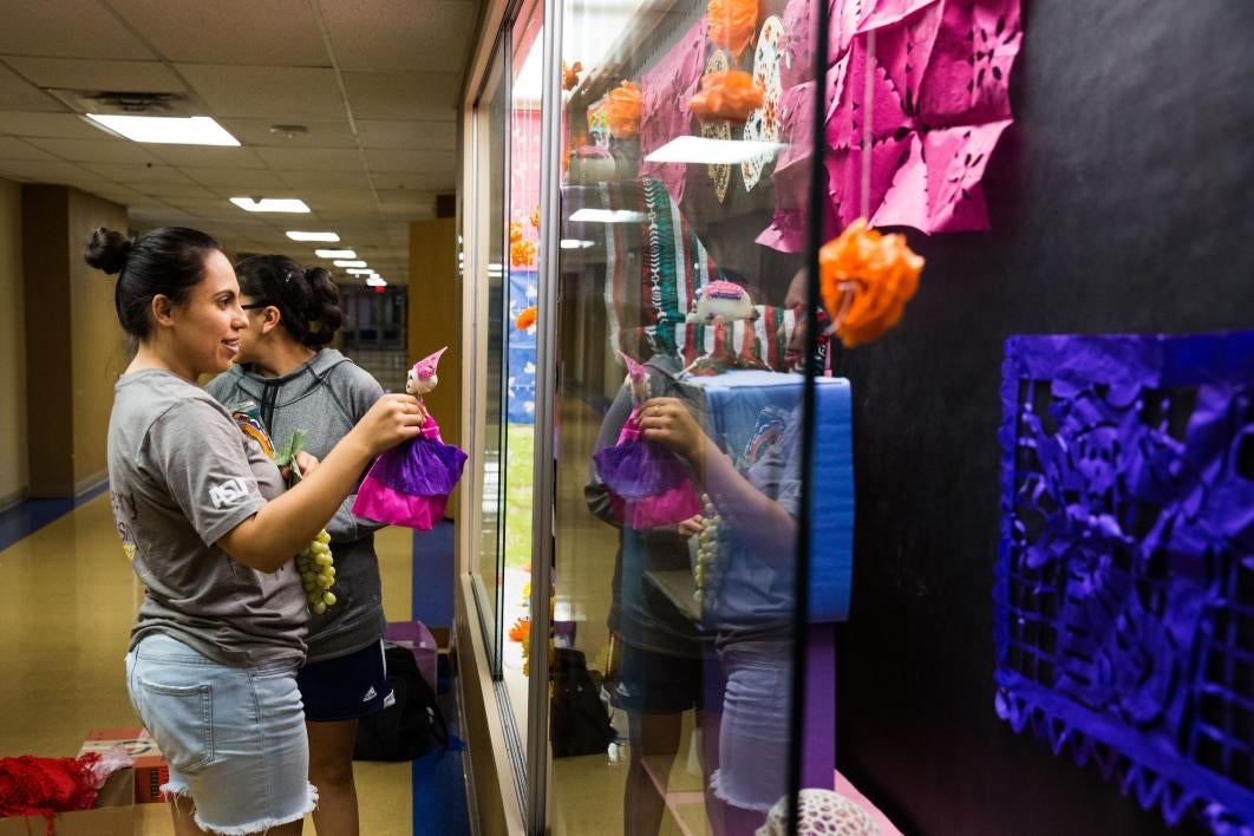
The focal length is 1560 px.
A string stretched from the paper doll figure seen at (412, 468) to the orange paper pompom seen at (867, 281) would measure 3.6ft.
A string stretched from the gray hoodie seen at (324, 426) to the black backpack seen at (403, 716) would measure 4.0ft.
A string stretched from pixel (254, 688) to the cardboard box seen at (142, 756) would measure 3.7ft.
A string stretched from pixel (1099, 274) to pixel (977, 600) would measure 1.5ft.
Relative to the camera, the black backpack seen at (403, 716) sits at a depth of 12.1ft.
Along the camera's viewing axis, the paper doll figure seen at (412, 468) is 7.8ft out.
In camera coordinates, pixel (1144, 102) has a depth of 5.7ft.
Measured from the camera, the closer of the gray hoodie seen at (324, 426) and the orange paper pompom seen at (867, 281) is the orange paper pompom.
